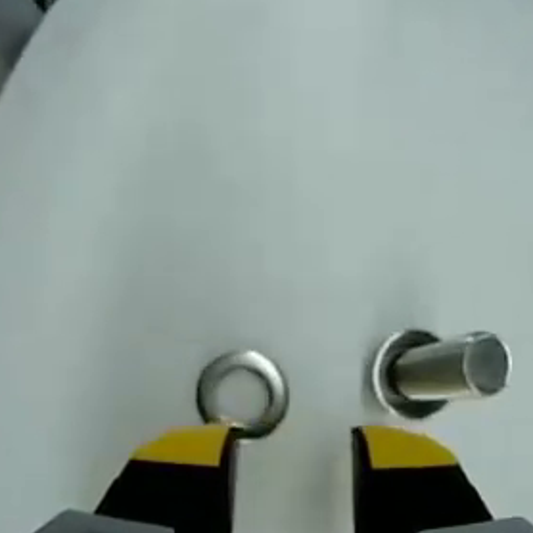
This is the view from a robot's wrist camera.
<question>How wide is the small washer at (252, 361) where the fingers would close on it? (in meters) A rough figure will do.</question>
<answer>0.03</answer>
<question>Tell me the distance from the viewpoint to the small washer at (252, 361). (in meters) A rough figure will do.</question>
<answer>0.15</answer>
